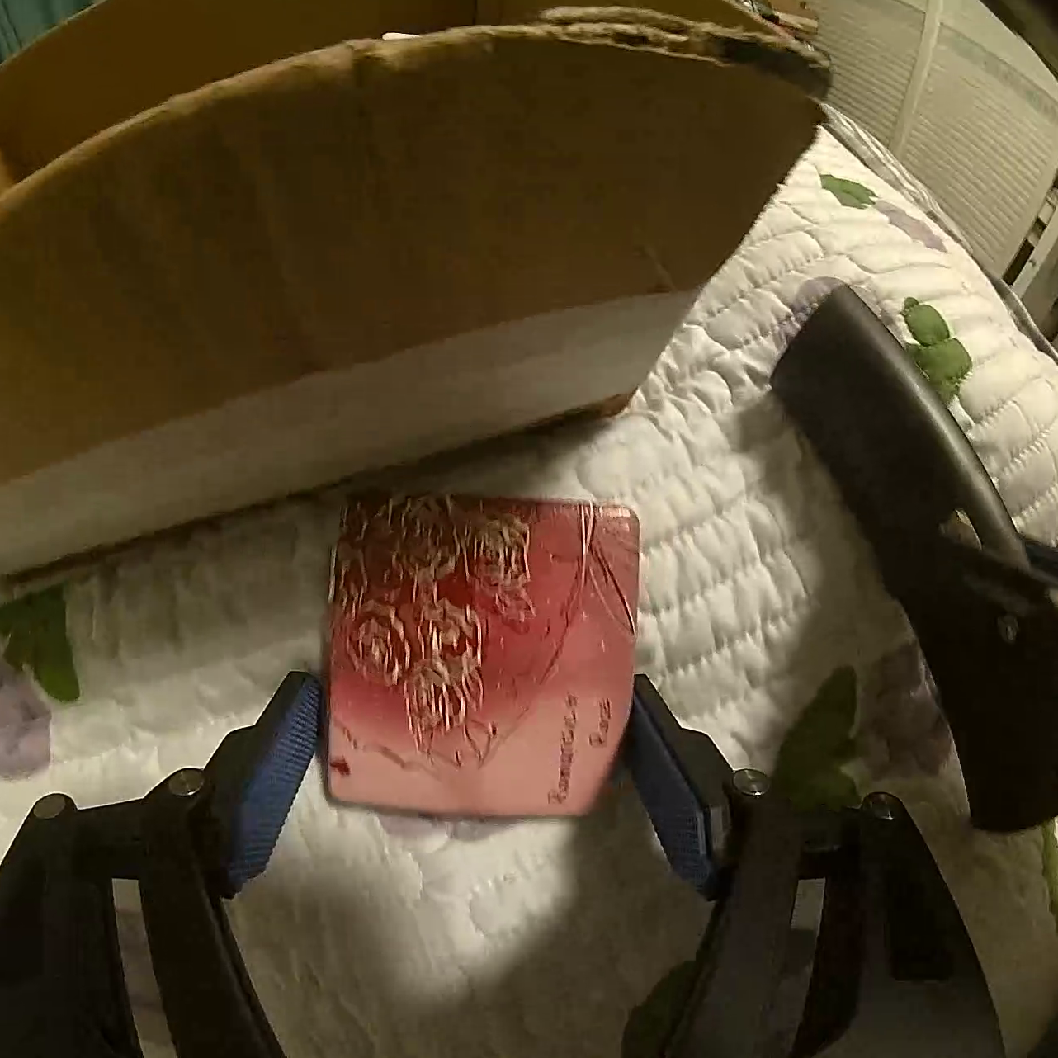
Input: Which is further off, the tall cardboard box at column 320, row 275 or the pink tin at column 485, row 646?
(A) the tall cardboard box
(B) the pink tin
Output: (B) the pink tin
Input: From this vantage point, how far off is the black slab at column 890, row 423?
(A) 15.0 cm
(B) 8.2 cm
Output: (B) 8.2 cm
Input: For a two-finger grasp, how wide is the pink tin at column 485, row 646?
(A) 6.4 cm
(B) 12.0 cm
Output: (A) 6.4 cm
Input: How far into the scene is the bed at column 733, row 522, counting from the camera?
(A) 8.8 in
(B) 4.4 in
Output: (B) 4.4 in
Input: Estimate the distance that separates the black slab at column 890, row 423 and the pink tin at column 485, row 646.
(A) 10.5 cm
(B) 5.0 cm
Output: (A) 10.5 cm
